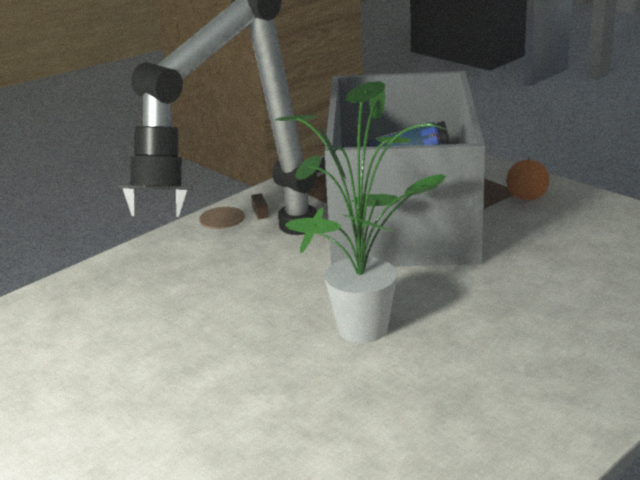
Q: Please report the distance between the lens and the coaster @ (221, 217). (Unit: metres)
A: about 1.91 m
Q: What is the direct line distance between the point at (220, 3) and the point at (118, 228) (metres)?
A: about 0.89 m
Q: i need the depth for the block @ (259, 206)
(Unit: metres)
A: about 1.89 m
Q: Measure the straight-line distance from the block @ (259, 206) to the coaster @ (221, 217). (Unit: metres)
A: about 0.08 m
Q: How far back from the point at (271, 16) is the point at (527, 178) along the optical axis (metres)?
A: about 0.25 m
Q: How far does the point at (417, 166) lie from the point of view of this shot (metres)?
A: about 1.62 m
